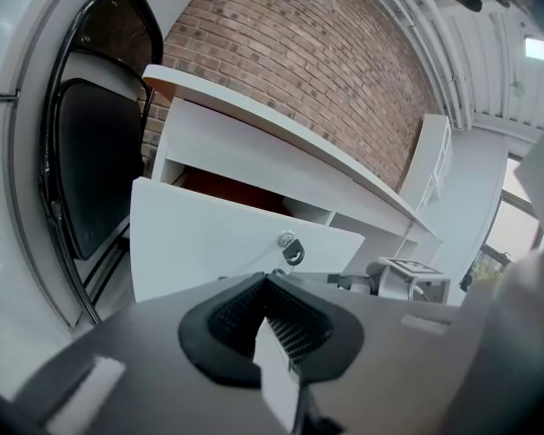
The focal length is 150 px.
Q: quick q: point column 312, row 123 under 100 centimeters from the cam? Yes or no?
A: yes
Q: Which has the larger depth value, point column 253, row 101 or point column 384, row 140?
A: point column 384, row 140
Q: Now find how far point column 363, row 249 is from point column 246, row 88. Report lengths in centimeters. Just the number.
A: 97.3
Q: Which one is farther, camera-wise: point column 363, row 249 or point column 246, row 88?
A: point column 363, row 249
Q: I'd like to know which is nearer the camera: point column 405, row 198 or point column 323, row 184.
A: point column 323, row 184
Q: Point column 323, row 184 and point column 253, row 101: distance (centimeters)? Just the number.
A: 18.9
